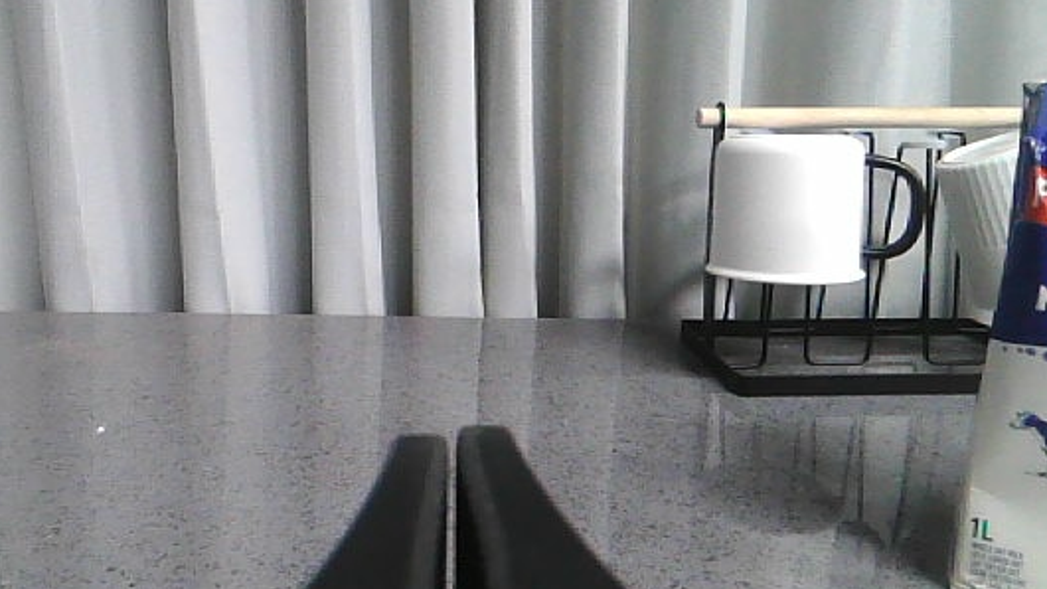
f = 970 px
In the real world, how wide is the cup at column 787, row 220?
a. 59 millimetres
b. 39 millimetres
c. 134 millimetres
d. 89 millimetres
d

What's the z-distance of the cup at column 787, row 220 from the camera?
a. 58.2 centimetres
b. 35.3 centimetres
a

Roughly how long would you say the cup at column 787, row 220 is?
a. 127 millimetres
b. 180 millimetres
a

